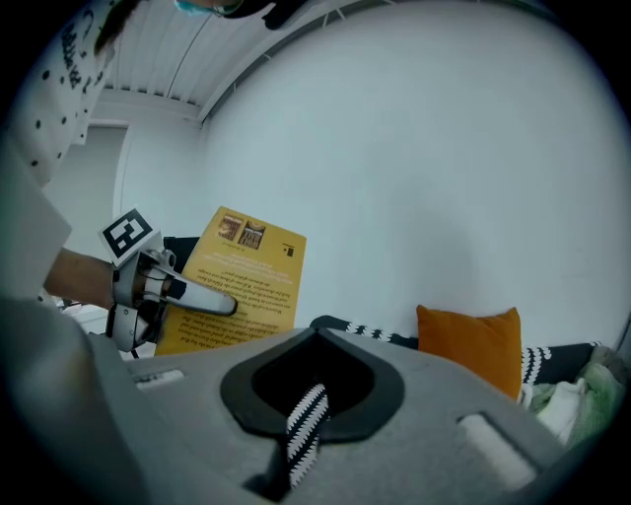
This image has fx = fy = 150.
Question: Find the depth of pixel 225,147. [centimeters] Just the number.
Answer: 109.7

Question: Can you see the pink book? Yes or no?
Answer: no

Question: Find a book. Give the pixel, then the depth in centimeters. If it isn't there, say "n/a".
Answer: 242,286, 18.7cm

